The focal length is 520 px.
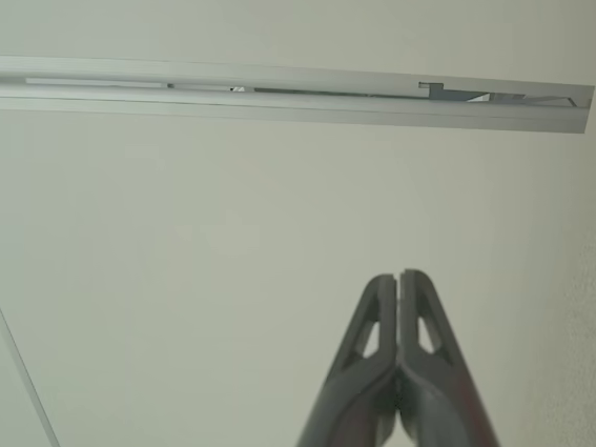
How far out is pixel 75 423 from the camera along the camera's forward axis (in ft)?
3.604

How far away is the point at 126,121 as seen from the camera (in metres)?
0.812

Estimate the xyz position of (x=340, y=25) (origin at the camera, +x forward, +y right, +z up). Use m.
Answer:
(0.711, 0.057, 0.268)

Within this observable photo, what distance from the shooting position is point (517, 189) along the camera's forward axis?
74.0 cm

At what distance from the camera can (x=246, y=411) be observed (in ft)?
3.369

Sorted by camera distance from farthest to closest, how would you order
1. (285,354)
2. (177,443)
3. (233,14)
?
(177,443) > (285,354) > (233,14)

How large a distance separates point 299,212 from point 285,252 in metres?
0.076

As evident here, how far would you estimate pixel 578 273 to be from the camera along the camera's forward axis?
35.0 centimetres

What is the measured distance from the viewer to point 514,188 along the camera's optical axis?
74.1 centimetres

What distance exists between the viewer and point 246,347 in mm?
958

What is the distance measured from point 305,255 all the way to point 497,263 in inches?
12.38

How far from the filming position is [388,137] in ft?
2.481

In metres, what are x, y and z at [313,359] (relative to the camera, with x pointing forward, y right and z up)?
(0.944, 0.027, -0.246)

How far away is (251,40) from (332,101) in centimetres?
13.5

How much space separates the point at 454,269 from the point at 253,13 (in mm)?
483

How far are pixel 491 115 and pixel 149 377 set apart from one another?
2.537 ft

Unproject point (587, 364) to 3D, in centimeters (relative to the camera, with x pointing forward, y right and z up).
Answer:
(32.3, 19.6, -9.7)

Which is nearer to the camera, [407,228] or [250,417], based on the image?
[407,228]

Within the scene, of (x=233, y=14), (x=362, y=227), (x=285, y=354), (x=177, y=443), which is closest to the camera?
(x=233, y=14)

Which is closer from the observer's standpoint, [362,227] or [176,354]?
[362,227]

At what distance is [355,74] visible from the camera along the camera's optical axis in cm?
73.3

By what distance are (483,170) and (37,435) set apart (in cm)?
98.4

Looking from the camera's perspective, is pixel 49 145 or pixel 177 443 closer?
pixel 49 145
